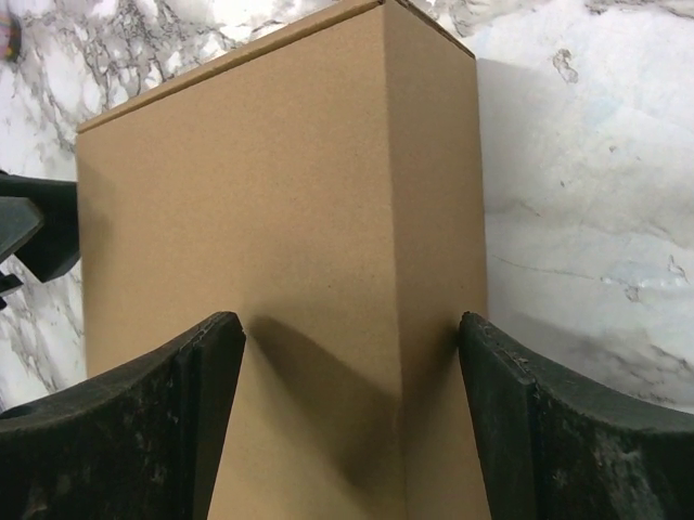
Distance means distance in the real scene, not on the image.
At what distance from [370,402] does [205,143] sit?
4.12 inches

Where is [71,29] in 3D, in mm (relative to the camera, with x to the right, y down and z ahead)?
(-218, -182, 378)

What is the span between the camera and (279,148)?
0.145m

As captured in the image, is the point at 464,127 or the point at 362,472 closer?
the point at 362,472

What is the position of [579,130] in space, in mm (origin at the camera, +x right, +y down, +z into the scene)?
(76, -42, 150)

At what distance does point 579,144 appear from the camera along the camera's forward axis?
15.1 centimetres

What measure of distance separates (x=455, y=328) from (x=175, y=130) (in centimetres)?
12.5

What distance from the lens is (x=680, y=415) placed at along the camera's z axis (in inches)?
2.62

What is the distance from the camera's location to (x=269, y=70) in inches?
5.76

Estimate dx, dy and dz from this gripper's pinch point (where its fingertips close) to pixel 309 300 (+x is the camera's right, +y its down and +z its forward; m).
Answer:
(-0.012, -0.008, -0.009)

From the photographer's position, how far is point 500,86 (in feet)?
0.546

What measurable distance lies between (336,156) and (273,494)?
0.351 ft

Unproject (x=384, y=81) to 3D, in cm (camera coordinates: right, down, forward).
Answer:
(1.0, -4.7, 12.3)

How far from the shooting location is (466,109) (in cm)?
16.2

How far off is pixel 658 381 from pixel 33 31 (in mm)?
527

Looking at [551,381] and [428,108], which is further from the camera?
[428,108]

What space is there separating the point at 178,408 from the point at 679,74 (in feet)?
0.531

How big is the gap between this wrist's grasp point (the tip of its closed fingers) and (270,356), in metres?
0.027

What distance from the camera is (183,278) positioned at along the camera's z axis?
0.178 metres

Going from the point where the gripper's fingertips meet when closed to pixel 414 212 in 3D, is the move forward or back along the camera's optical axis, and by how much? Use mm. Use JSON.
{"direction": "back", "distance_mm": 18}

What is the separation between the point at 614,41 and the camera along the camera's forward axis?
5.65 inches

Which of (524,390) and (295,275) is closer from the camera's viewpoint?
(524,390)

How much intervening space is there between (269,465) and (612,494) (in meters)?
0.116

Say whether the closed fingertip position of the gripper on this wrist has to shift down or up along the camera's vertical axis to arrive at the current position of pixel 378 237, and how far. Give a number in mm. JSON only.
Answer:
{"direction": "up", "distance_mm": 26}

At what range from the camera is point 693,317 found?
0.132m

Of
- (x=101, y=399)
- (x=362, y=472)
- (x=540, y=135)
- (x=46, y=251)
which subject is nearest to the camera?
(x=101, y=399)

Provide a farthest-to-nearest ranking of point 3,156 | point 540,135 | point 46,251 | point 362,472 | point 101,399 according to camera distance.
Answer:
point 3,156, point 46,251, point 540,135, point 362,472, point 101,399
